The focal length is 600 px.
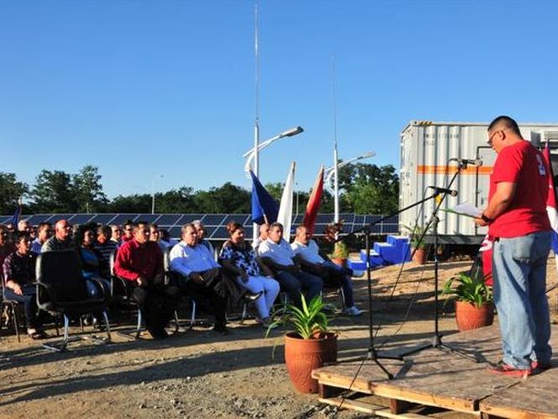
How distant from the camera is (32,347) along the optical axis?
22.4 feet

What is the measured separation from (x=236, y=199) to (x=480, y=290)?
5565 cm

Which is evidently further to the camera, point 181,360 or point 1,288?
point 1,288

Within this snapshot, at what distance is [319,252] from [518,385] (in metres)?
5.93

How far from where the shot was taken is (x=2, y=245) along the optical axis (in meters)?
7.68

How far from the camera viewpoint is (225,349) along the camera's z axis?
21.3 ft

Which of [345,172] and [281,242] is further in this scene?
[345,172]

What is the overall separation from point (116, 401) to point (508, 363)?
296 cm

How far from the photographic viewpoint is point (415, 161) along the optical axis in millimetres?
14433

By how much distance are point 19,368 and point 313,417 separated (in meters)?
3.22

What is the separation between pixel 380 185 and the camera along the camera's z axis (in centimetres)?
4386

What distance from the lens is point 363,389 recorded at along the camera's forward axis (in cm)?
421

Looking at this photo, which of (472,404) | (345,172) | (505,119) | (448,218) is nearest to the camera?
(472,404)

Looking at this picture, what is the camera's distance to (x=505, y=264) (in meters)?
4.23

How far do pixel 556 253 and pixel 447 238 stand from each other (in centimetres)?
735

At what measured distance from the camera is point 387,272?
45.2 feet

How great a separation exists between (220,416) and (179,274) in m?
3.53

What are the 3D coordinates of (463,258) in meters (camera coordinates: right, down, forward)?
(4.59, 1.22, 14.97)

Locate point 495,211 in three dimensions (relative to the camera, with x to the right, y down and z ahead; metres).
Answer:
(1.50, 0.01, 4.17)

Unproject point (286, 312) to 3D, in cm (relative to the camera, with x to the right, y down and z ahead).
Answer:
(8, 109, 636)

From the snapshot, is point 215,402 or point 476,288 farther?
point 476,288

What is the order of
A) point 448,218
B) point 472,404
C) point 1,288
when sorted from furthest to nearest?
point 448,218 → point 1,288 → point 472,404

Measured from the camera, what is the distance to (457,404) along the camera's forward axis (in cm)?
372
